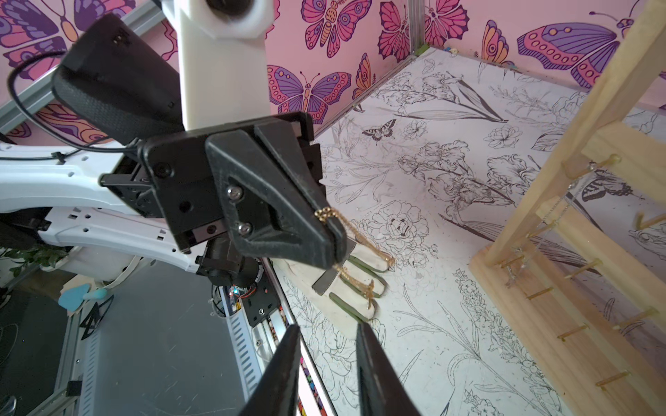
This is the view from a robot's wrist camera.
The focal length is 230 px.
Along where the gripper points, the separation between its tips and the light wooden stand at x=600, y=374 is 10.1 centimeters.
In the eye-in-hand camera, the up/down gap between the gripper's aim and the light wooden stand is 20.1 centimeters down.
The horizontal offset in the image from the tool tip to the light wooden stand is 31.7 centimeters to the right.
